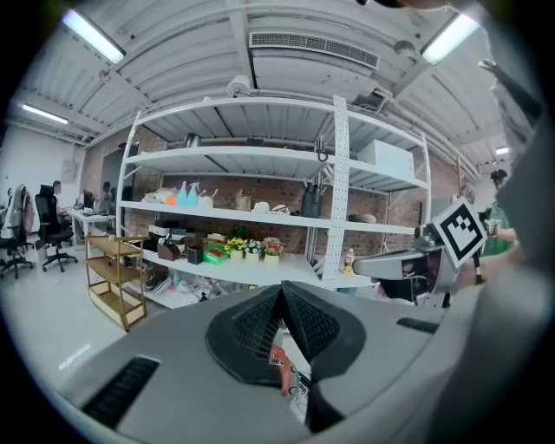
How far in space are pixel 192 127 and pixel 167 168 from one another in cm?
52.9

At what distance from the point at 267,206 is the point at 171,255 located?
2.679 feet

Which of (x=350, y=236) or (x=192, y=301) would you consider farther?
(x=350, y=236)

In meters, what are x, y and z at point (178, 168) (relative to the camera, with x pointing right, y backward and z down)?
(-1.116, -1.154, -0.560)

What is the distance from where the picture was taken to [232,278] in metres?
0.81

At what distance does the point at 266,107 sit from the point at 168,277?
182.2 cm

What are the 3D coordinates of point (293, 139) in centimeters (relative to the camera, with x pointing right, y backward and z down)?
(13.7, -130.8, -89.5)

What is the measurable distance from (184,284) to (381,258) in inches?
58.47

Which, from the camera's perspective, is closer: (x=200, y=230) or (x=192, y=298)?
(x=192, y=298)

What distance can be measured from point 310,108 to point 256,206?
81.3 cm

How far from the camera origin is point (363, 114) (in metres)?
1.29

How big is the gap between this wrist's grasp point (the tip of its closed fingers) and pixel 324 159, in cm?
82.0

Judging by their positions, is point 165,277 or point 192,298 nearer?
point 192,298

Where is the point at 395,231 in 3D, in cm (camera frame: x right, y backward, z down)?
(88.8, -82.2, 9.2)

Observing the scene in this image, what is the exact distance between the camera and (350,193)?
1.45 meters

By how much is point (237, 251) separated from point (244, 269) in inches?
8.00

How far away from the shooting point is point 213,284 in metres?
1.18

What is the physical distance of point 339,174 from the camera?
0.78m

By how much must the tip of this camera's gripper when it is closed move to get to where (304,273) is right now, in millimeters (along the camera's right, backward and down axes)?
(171, -831, 352)

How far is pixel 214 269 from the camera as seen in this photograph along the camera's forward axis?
0.84 metres

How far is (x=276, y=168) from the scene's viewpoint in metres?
1.14

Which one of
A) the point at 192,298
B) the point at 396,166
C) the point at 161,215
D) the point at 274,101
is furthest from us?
the point at 161,215

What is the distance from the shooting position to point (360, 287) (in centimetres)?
145.7

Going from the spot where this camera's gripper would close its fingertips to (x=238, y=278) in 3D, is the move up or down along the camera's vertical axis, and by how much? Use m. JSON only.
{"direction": "down", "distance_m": 0.340}

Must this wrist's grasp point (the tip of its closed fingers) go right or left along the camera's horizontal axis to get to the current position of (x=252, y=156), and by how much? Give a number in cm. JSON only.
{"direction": "left", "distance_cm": 21.4}

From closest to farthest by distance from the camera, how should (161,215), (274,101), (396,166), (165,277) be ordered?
1. (274,101)
2. (396,166)
3. (165,277)
4. (161,215)

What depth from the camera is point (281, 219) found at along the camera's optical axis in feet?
2.56
